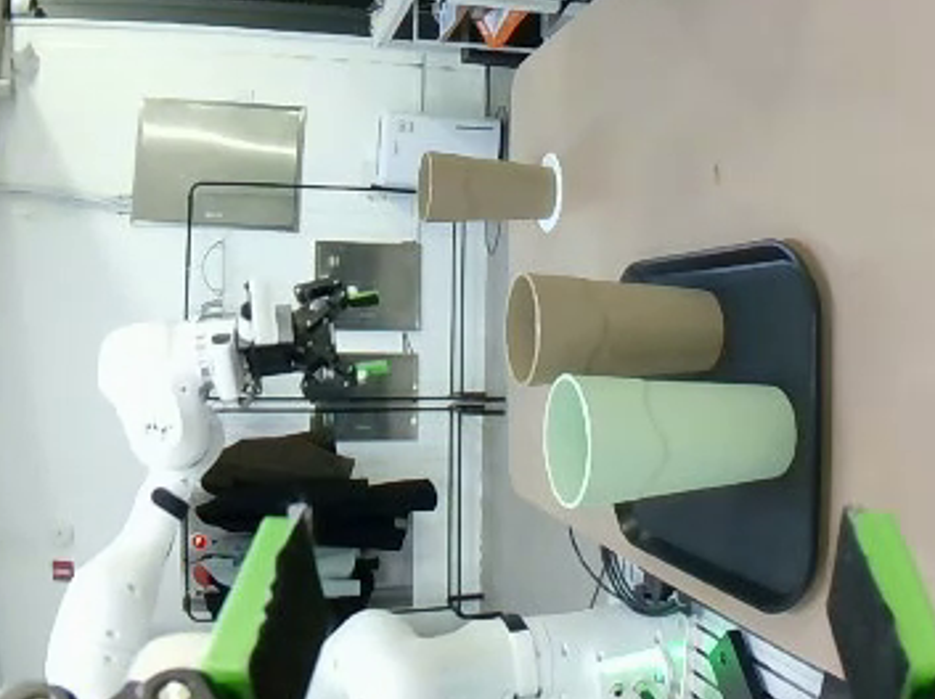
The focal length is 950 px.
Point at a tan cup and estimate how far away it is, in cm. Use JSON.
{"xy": [568, 324], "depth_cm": 68.3}
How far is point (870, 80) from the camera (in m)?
0.567
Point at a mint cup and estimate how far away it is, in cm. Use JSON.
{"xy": [621, 438], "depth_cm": 58.1}
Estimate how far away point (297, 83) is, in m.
4.568
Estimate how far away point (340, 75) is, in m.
4.621
